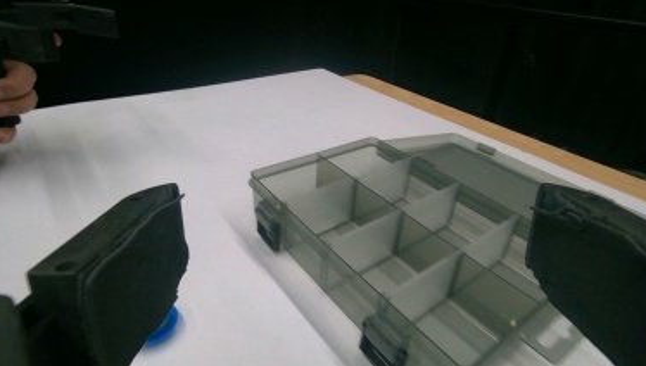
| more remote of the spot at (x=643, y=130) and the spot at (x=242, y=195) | spot at (x=643, y=130) |
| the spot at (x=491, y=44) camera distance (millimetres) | 1399 |
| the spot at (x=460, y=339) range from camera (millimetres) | 218 |
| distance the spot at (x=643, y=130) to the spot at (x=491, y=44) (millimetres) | 749 |
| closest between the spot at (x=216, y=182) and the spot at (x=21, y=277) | spot at (x=21, y=277) |
